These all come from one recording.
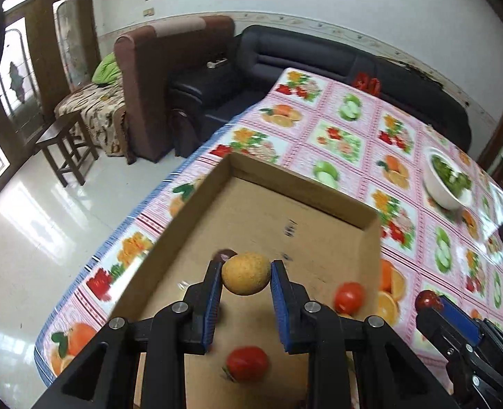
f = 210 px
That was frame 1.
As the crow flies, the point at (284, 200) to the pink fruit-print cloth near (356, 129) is 26.1 cm.
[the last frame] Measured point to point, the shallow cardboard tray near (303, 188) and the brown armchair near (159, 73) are 118.2 cm apart.
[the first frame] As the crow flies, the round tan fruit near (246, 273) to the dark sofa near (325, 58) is 145.7 cm.
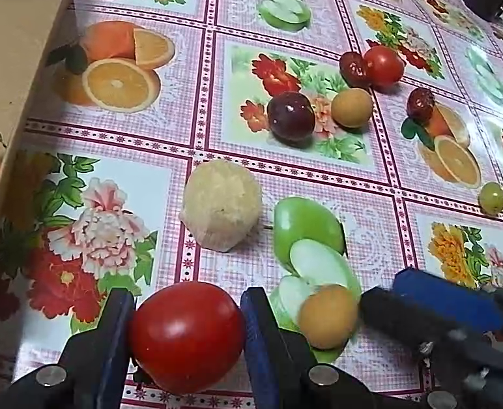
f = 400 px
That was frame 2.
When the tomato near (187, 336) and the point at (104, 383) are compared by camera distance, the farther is the tomato near (187, 336).
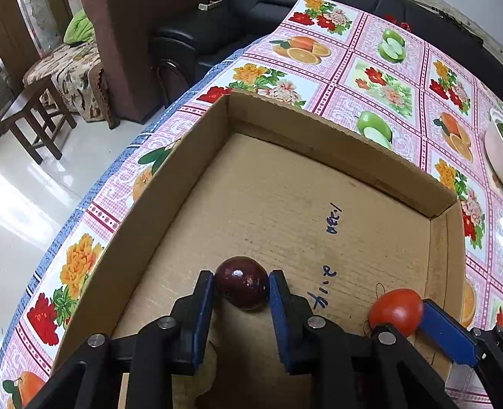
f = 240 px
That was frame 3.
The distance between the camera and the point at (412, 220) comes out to 16.2 cm.
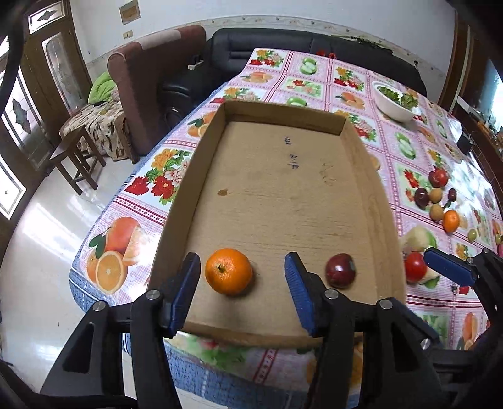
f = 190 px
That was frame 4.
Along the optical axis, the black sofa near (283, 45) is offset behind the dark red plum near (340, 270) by 91.8 cm.
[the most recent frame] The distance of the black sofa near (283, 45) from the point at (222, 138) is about 139.3 cm.
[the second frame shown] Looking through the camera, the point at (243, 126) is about 22.8 cm away.
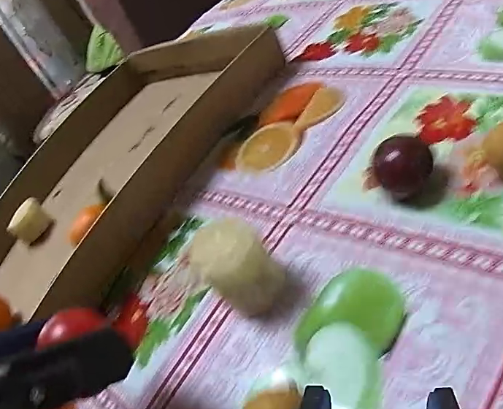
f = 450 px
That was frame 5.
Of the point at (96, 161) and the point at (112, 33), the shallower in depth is the point at (96, 161).
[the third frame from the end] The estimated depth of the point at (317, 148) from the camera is 16.9 cm.
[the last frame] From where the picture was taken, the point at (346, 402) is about 13.5 cm away.
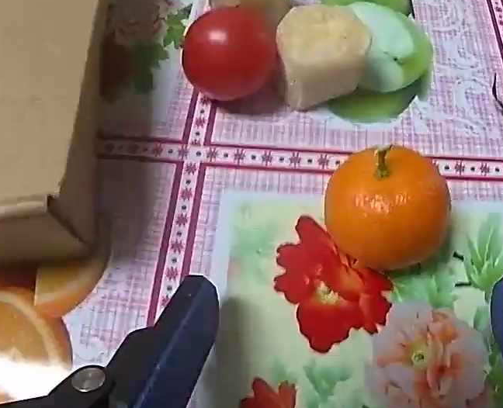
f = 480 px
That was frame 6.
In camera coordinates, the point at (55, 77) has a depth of 17.3 cm.
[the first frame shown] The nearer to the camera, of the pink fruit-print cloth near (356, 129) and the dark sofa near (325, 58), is the pink fruit-print cloth.
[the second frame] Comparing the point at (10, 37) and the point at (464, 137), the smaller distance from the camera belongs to the point at (10, 37).
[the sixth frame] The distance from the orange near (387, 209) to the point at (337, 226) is 1.5 cm.
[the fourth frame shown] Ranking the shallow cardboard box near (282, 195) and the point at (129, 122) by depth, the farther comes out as the point at (129, 122).
